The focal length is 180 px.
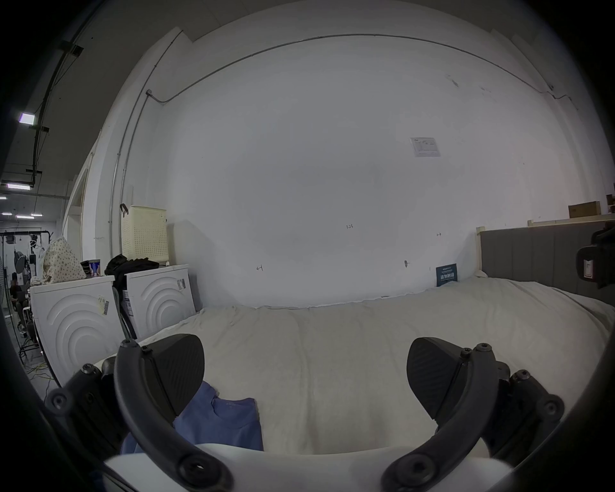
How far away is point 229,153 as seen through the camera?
1.276 m

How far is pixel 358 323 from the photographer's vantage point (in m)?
0.718

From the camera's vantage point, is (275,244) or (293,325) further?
(275,244)

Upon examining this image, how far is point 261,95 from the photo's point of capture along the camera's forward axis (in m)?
1.222

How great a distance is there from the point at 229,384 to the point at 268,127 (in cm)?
156.1

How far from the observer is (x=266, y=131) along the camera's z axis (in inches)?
47.79

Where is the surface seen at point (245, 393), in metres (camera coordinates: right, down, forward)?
(-0.160, 0.377, 0.354)

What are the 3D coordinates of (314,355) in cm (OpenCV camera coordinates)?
(2.1, 35.0, 52.3)

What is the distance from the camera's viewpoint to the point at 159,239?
1193mm

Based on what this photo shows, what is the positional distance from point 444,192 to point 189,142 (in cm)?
225.3

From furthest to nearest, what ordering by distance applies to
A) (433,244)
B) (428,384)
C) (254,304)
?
(254,304) → (433,244) → (428,384)

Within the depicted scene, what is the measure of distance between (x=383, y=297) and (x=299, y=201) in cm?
83.4

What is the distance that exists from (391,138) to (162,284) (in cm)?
186.9

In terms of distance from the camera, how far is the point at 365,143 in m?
1.093

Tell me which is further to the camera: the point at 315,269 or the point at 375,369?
the point at 315,269

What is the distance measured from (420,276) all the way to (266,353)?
102.5cm

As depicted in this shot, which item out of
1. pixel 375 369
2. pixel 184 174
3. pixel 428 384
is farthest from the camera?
pixel 184 174

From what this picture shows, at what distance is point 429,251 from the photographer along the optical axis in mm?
1036

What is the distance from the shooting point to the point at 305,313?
0.945 m

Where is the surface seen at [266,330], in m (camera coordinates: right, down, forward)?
(-0.187, 0.377, 0.756)

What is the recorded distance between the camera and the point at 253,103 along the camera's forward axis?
48.60 inches

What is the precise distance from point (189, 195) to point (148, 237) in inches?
20.46

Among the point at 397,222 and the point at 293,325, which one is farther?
the point at 397,222
